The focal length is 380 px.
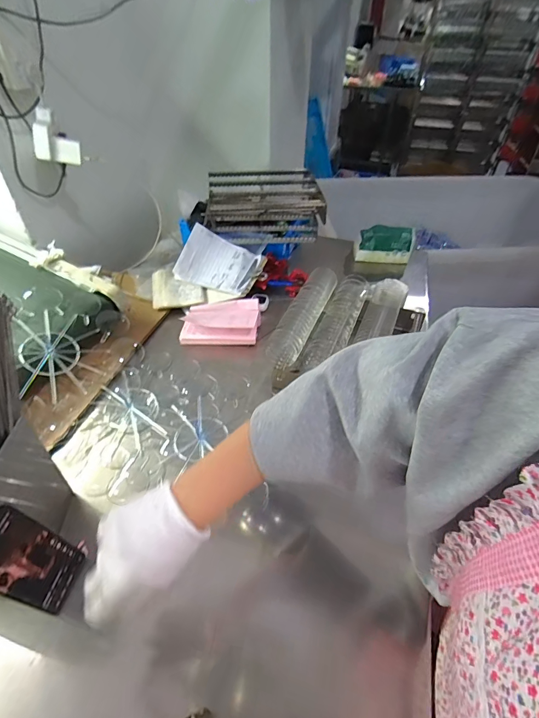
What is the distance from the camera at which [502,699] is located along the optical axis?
21.1 cm

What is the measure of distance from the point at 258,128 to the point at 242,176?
555 mm

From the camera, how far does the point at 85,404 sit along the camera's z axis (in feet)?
2.382

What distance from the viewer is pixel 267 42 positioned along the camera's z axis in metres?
1.123

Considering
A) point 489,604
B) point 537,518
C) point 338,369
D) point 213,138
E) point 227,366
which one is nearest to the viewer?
point 537,518

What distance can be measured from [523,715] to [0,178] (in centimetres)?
123.2

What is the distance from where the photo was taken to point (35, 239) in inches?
40.67

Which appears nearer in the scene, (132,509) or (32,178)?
(132,509)

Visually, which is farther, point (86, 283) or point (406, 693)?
point (86, 283)

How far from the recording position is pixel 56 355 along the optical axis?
28.38 inches

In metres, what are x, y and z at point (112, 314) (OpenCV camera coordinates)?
(-0.340, -0.095, 0.830)

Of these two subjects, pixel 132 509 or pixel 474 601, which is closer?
pixel 474 601

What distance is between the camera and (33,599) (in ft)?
1.541

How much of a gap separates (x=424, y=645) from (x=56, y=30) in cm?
143.4

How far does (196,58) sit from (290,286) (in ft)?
2.556

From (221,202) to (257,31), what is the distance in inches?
20.09

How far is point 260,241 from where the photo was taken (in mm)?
1082

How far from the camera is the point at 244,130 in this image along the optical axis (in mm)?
1512

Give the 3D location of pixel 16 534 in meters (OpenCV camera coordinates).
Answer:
(-0.291, 0.202, 0.440)

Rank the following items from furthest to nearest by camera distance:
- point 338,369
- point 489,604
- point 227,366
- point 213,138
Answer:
point 213,138 → point 227,366 → point 338,369 → point 489,604

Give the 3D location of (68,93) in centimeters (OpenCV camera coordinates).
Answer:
(-55.2, -72.8, 106.7)

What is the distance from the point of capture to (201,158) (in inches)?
57.42

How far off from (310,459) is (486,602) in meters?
0.169
